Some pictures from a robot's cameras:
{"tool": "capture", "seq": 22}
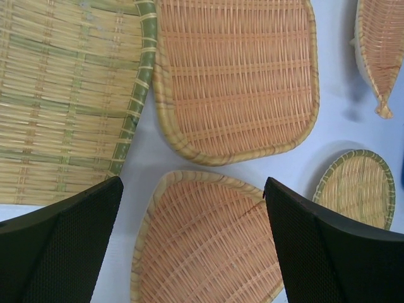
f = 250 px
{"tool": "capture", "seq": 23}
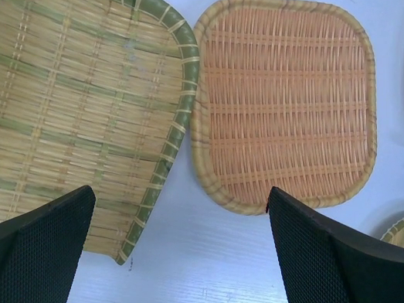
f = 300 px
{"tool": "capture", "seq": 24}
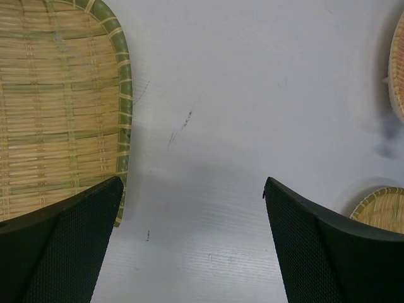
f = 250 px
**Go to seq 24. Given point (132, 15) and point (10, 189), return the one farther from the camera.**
That's point (132, 15).

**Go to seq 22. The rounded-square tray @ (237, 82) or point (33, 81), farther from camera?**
Probably the rounded-square tray @ (237, 82).

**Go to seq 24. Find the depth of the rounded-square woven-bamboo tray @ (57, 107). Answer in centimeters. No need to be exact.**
Looks like 22 cm.

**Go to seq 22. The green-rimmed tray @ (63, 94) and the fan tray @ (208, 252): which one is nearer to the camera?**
The green-rimmed tray, by the look of it.

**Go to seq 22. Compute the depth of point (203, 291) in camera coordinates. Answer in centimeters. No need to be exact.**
Somewhere near 28 cm.

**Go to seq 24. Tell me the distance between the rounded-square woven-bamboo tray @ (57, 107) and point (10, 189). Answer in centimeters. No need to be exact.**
About 8 cm, straight-line.

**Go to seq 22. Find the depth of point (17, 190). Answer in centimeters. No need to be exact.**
Estimated at 18 cm.

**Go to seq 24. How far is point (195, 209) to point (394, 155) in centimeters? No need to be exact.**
About 31 cm apart.

